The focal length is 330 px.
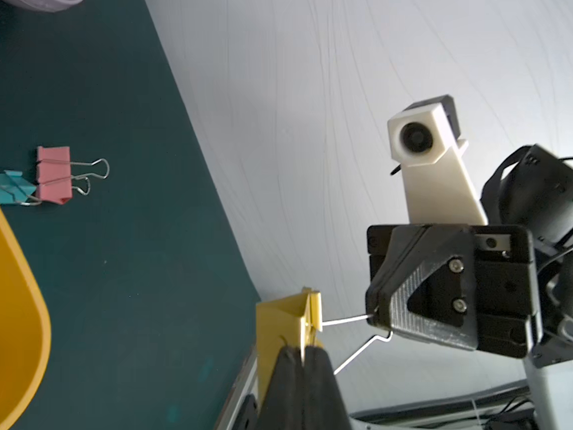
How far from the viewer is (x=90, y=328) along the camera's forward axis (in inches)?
13.45

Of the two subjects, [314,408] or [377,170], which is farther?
[377,170]

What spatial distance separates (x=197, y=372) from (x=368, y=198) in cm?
39.8

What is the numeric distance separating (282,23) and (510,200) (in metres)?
0.509

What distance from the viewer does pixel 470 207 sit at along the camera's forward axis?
20.2cm

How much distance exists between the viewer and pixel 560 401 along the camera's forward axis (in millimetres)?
319

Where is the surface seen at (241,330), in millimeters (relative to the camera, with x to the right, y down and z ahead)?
(-75, 180, 601)

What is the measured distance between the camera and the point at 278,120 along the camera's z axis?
649 mm

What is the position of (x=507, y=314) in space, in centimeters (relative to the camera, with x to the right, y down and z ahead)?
(12.4, 5.1, 18.8)

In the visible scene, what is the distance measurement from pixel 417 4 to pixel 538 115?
27.6 cm

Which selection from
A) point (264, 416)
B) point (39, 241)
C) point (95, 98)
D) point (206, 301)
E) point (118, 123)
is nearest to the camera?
point (264, 416)

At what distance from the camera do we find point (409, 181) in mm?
217

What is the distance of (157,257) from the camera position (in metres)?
0.454

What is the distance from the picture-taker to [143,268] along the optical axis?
42.3 cm

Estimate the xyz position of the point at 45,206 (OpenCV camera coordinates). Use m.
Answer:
(-0.224, -0.010, 0.327)

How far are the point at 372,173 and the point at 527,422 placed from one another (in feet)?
1.314

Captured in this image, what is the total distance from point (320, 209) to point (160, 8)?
0.489m

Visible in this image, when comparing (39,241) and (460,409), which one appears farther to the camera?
(460,409)

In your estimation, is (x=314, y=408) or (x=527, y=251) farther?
(x=527, y=251)

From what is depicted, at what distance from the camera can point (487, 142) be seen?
56.9cm

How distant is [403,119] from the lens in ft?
0.662

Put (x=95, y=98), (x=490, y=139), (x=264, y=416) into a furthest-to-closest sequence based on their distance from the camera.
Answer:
(x=490, y=139), (x=95, y=98), (x=264, y=416)

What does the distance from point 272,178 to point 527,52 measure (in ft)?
1.635
